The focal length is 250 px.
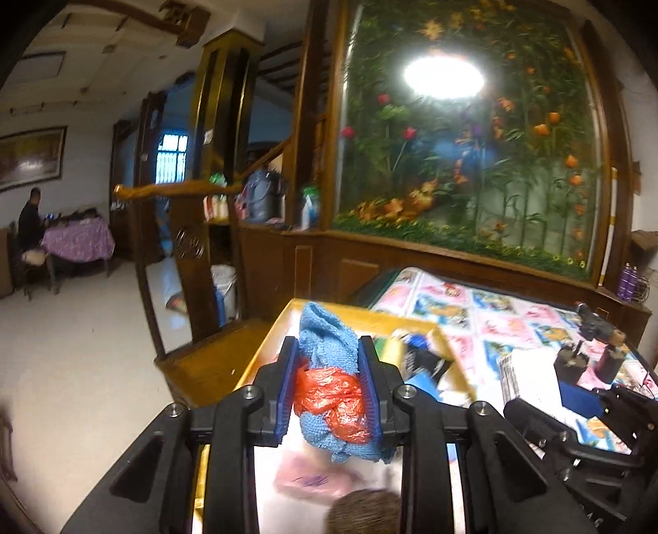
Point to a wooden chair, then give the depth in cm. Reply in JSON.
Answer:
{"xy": [198, 288], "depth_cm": 71.0}

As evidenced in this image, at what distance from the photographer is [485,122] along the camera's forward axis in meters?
1.025

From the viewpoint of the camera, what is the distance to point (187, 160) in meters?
1.816

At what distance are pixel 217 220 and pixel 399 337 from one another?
177.0 centimetres

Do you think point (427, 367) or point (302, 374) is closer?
point (302, 374)

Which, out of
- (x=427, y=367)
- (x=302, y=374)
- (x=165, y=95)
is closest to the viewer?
(x=302, y=374)

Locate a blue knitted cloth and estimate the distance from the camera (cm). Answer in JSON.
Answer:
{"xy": [325, 333], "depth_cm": 12.0}

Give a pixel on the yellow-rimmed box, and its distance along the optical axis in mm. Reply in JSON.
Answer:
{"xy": [263, 349], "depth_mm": 264}

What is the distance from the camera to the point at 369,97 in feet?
4.188

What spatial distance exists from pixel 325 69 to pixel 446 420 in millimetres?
2058

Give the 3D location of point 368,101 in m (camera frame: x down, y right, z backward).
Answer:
(-1.092, 0.248, -1.287)

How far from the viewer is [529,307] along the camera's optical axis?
0.552 meters

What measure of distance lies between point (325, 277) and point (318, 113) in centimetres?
116.4

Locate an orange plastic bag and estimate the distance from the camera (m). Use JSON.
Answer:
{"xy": [333, 397], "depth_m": 0.095}

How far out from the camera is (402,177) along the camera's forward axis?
4.413 ft

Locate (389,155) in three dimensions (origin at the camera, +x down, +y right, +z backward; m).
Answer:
(-0.714, 0.361, -1.342)

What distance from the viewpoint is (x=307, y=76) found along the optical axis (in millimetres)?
1326

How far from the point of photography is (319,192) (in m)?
1.557

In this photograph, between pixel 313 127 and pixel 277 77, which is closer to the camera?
pixel 313 127

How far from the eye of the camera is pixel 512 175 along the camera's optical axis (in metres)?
1.073

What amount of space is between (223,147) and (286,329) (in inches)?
80.99
